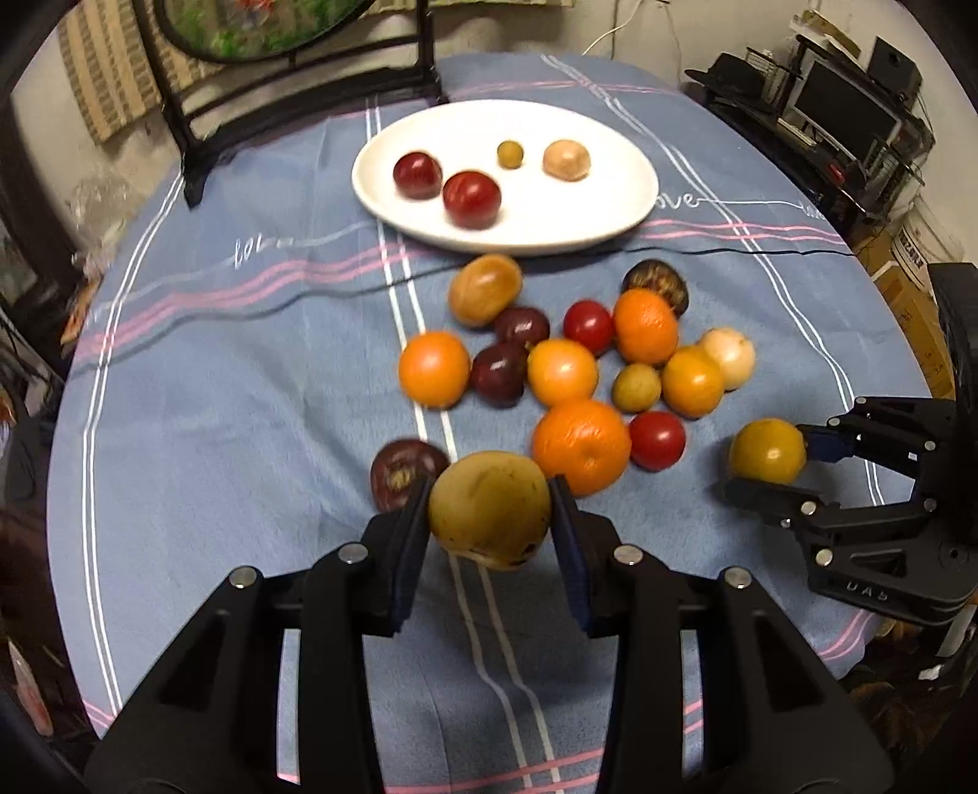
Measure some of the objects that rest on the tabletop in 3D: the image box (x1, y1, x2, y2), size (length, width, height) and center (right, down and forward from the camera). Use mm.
dark purple fruit: [470, 341, 527, 408]; [29, 27, 19]; [5, -10, 195] mm
brown oval fruit: [448, 254, 523, 328]; [42, 30, 32]; [-1, -57, 209] mm

